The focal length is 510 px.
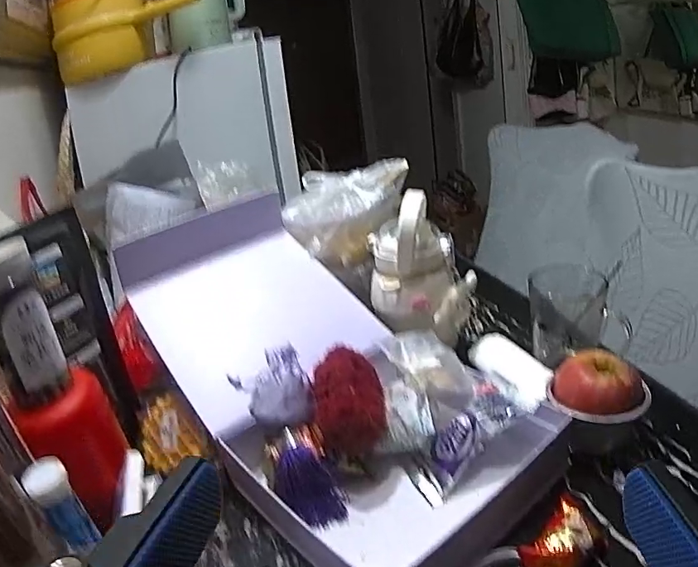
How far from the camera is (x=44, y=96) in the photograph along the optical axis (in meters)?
1.01

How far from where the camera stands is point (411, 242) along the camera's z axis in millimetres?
520

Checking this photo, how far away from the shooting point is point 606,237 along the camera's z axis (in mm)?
660

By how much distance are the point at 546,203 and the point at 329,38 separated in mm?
3277

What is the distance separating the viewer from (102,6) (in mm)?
877

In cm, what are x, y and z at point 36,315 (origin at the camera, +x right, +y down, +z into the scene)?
(-23.3, 2.0, 32.5)

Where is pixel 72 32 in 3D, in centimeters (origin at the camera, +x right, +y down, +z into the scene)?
(-61.1, -54.0, 88.2)

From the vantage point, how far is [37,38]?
0.85 meters

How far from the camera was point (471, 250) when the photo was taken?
8.487 ft

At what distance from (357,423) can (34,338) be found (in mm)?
263

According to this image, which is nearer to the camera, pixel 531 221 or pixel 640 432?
pixel 640 432

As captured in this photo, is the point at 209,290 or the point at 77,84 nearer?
the point at 209,290

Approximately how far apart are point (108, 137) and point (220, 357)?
30.75 inches

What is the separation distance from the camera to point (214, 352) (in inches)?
19.64

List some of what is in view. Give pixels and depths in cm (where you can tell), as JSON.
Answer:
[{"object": "deep purple tassel", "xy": [310, 487], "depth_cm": 39.5}, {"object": "shallow lilac cardboard box", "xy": [339, 552]}, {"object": "pale lilac tuft", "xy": [278, 387], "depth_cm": 43.8}, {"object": "fuzzy red pompom", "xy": [347, 399], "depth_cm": 40.6}]

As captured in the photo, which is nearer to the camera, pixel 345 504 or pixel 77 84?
pixel 345 504

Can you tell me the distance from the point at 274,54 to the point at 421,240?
769 millimetres

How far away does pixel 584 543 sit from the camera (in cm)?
29.0
